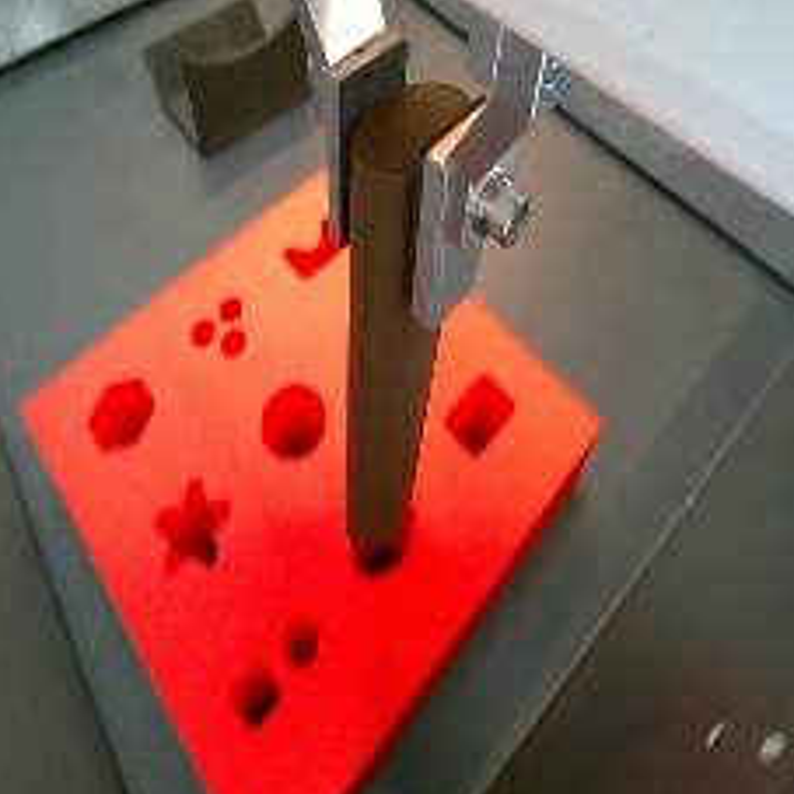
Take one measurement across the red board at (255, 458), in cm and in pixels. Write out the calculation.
True span ≈ 23.2 cm
Edge pixels: (123, 326), (450, 652)
Span in the image = √((450 - 123)² + (652 - 326)²) = 462 px
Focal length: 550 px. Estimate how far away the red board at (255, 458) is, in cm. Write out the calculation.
Depth = focal length × true span / span in the image = 550 × 23.2 / 462 = 27.6 cm
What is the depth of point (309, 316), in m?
0.33
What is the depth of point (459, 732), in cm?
27.0
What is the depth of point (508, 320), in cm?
39.5
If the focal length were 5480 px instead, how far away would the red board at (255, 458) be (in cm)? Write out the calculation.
Depth = focal length × true span / span in the image = 5480 × 23.2 / 462 = 275.2 cm
